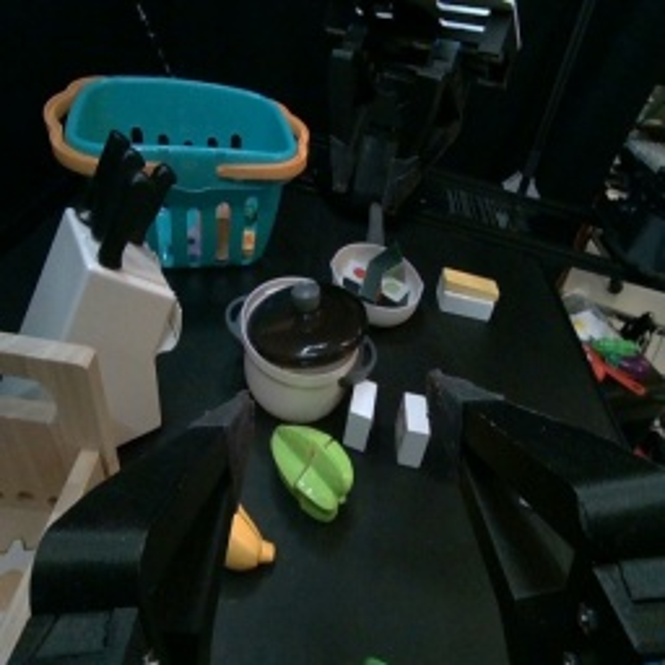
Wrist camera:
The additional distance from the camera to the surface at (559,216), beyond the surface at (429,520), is 18.0 in.
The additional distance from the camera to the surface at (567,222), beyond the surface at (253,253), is 11.3 in.
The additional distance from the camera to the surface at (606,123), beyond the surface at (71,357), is 21.8 in.
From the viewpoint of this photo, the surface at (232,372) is 16.5 in away.
